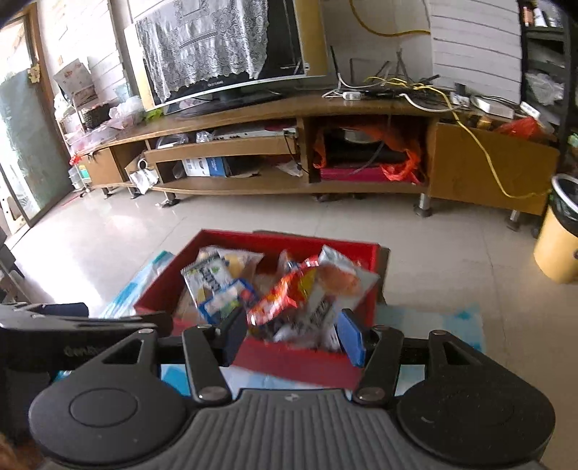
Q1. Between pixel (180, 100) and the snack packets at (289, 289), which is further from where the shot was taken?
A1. Pixel (180, 100)

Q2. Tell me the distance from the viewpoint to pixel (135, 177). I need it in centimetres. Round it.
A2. Roughly 114 cm

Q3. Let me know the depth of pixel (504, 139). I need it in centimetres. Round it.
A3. Roughly 51 cm

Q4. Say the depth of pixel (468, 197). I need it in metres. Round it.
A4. Roughly 0.68 m

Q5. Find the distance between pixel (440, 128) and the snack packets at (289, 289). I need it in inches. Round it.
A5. Roughly 25 in

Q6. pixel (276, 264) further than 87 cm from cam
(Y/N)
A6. N

